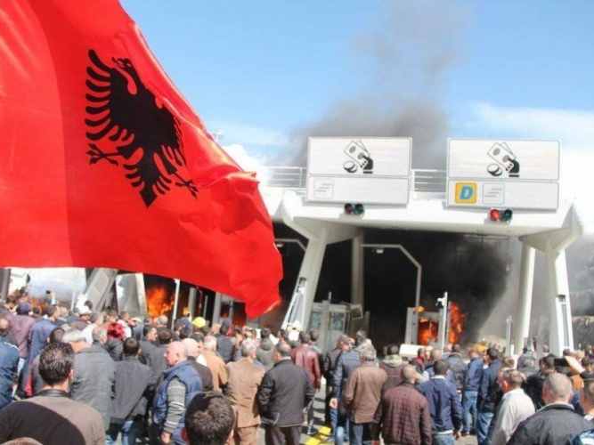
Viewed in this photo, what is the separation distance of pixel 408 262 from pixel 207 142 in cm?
3131

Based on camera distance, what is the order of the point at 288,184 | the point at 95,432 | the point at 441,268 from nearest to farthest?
the point at 95,432, the point at 288,184, the point at 441,268

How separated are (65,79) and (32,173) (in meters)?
0.76

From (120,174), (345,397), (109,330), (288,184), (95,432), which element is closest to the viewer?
(95,432)

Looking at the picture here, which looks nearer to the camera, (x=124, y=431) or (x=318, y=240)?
(x=124, y=431)

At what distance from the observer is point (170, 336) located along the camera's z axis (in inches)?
361

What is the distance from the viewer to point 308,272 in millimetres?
24254

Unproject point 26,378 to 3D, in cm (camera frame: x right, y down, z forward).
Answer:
(-356, 206, 937)

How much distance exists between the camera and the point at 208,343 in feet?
28.9

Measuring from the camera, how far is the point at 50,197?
504 cm

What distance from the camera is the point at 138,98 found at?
5.49 m

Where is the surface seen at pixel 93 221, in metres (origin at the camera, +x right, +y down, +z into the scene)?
(-1.50, -0.01, 5.28)

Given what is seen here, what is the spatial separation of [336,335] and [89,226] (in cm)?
2018

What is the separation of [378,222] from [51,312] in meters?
12.7

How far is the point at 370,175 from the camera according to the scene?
866 inches

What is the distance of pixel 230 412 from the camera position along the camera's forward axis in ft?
10.8

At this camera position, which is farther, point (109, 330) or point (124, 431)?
point (109, 330)

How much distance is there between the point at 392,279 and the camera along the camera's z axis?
36697 mm

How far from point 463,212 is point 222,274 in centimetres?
1704

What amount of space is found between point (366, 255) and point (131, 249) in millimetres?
30658

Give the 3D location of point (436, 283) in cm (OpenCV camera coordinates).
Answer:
(713, 311, 3647)

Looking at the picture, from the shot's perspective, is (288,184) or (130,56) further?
(288,184)

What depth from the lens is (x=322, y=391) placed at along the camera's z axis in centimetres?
1718
